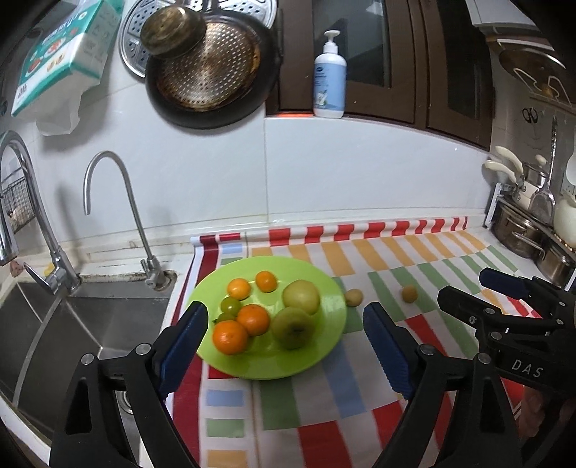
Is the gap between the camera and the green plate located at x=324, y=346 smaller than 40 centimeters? Yes
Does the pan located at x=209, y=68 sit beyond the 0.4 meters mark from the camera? No
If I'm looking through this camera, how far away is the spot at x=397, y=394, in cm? 18.5 centimeters
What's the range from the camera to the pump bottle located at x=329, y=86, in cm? 32.2 centimeters
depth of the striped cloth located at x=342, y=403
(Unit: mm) 186 millimeters
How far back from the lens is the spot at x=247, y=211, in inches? 16.8 inches
